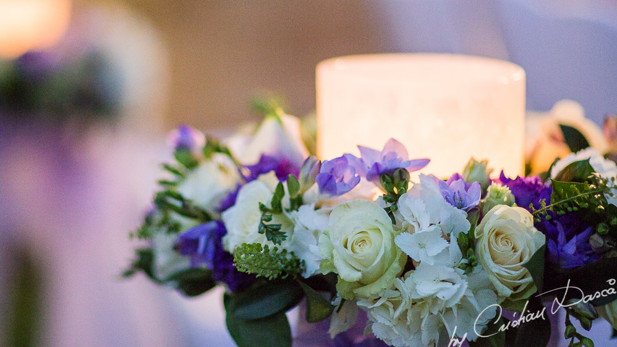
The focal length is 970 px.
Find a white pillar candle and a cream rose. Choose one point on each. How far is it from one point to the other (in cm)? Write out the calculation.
White pillar candle: pixel (425, 109), depth ≈ 65.1 cm
Cream rose: pixel (361, 248), depth ≈ 56.7 cm
Gap in the image plane ≈ 9.8 cm
Depth gap = 65.1 − 56.7 = 8.4 cm
Total distance = √(gap in the image plane² + depth gap²) = √(9.8² + 8.4²) = 12.9 cm
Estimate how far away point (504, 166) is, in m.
0.672
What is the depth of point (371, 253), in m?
0.564
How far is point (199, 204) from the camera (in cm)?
66.8
